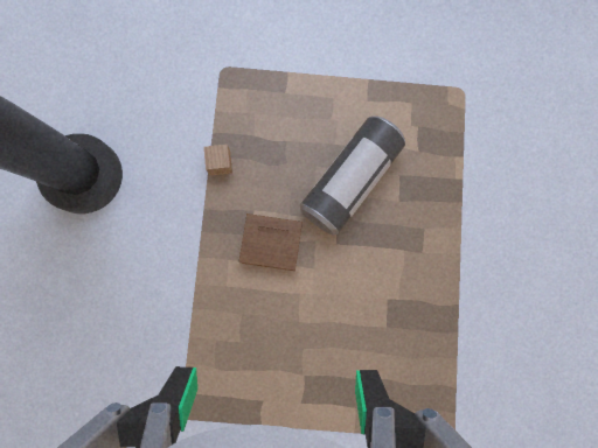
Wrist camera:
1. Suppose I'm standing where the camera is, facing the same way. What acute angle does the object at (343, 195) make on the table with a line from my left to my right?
53°
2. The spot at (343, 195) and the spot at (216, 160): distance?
0.15 m
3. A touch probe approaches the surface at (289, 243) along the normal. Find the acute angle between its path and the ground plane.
90°
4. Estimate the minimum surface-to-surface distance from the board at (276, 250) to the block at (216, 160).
0.05 m
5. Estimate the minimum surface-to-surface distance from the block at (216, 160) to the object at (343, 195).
0.09 m
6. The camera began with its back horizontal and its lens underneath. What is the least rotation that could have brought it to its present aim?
8°
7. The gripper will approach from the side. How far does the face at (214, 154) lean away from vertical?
90°
